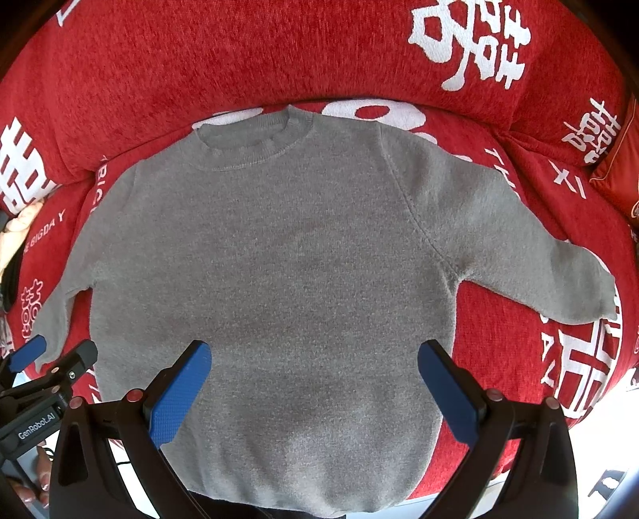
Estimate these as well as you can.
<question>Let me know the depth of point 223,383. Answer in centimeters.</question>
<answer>19.2 centimeters</answer>
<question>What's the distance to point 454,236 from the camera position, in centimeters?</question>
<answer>20.7 centimeters</answer>
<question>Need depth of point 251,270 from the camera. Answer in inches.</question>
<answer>8.5 inches</answer>
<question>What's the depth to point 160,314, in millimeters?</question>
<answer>212 millimeters</answer>
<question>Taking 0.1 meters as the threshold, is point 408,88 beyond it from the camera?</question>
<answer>yes</answer>
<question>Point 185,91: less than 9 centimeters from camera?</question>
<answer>no</answer>
